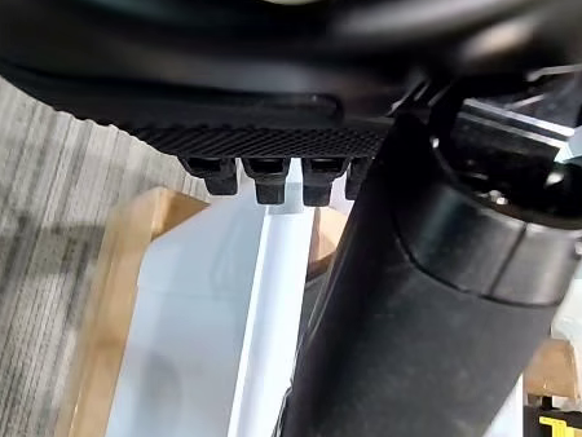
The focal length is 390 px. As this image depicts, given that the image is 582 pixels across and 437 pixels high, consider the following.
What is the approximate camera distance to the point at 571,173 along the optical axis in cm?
7.2

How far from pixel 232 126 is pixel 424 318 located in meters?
0.057

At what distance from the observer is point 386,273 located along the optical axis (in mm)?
83

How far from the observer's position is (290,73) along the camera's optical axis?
62 millimetres

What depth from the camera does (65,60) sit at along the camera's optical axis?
6.3cm

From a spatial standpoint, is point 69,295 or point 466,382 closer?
point 466,382

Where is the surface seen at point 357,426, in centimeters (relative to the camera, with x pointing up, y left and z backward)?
(-5.3, -1.7, -9.8)

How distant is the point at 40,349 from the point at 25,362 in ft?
0.076

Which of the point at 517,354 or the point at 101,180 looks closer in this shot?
the point at 517,354

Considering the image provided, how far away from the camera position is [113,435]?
1.578 ft

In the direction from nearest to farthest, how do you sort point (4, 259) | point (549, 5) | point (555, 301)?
point (549, 5)
point (555, 301)
point (4, 259)

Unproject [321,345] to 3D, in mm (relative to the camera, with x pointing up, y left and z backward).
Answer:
(-34, -8, -102)

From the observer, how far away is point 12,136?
1.849 feet

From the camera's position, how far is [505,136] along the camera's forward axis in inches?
2.73

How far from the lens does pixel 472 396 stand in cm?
8.6

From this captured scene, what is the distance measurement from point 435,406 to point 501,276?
38 mm

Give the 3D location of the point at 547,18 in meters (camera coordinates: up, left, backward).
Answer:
(0.027, -0.035, -0.053)

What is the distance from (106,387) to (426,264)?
576 mm

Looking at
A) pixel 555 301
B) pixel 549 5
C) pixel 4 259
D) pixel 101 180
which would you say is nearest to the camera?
pixel 549 5

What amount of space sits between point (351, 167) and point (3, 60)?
9.6 centimetres

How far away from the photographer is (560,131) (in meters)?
0.067

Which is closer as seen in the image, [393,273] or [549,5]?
[549,5]
